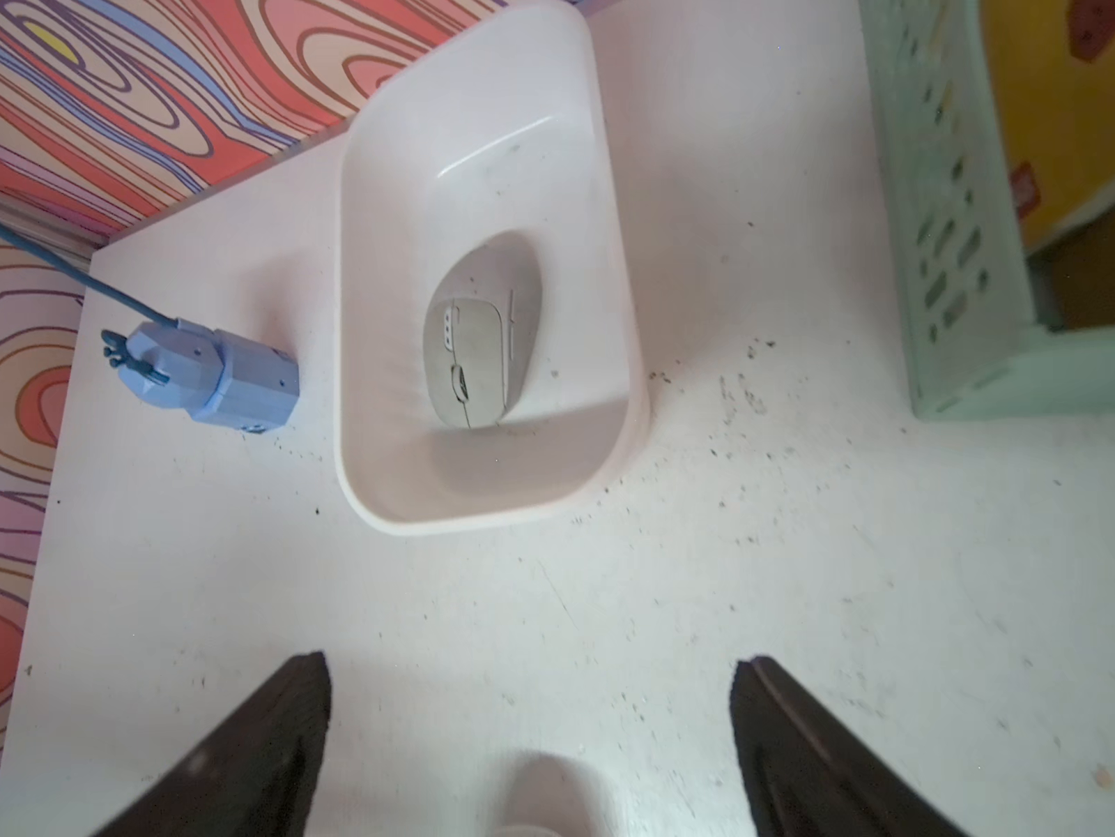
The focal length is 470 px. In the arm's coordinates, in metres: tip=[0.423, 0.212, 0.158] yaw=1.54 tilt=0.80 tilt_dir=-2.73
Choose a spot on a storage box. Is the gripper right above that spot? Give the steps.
Storage box: at (401, 464)
Spot straight below the gripper: (668, 603)
Offset right in the picture ~ -0.145 m
Offset up in the picture ~ 0.068 m
Picture right, in the arm's axes = (cos(yaw), sin(yaw)) = (cos(1.54), sin(1.54)) = (0.031, 1.000)
Picture up, in the arm's axes = (-sin(yaw), cos(yaw)) = (-1.000, 0.031)
Move = offset right * picture right + offset up * picture up = -0.145 * (0.031, 1.000) + 0.068 * (-1.000, 0.031) = (-0.072, -0.143) m
Target = tip + move = (0.423, 0.212) + (-0.072, -0.143) = (0.351, 0.069) m
Distance to move = sqrt((-0.072)**2 + (-0.143)**2) = 0.160 m
Lined up (within 0.02 m)? 0.160 >= 0.02, so no
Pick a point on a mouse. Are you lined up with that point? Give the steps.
Mouse: at (483, 342)
Spot straight below the gripper: (668, 603)
Offset right in the picture ~ -0.084 m
Offset up in the picture ~ 0.124 m
Picture right, in the arm's axes = (cos(yaw), sin(yaw)) = (cos(1.54), sin(1.54)) = (0.031, 1.000)
Picture up, in the arm's axes = (-sin(yaw), cos(yaw)) = (-1.000, 0.031)
Move = offset right * picture right + offset up * picture up = -0.084 * (0.031, 1.000) + 0.124 * (-1.000, 0.031) = (-0.127, -0.080) m
Target = tip + move = (0.423, 0.212) + (-0.127, -0.080) = (0.296, 0.132) m
Distance to move = sqrt((-0.127)**2 + (-0.080)**2) = 0.150 m
Lined up (within 0.02 m)? 0.150 >= 0.02, so no
